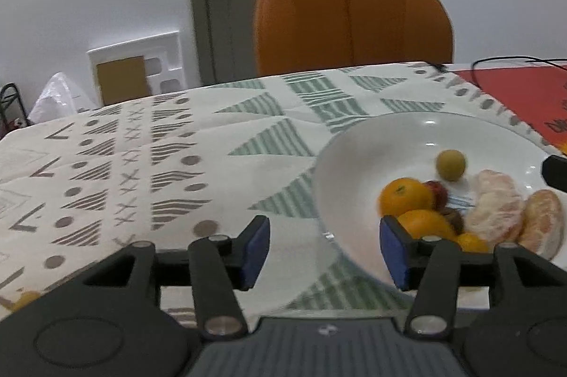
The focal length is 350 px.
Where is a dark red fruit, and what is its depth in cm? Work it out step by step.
Pixel: (438, 190)
Endpoints: (432, 180), (444, 209)
Apparent size = √((444 - 432)² + (209 - 180)²) = 31 px
True size ≈ 2.2 cm
Depth = focal length × true size / apparent size = 350 × 2.2 / 31 = 24.8 cm
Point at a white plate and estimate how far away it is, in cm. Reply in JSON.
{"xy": [383, 149], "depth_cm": 29.1}
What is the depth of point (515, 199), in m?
0.23
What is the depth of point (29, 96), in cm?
127.5
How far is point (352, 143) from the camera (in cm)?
27.8
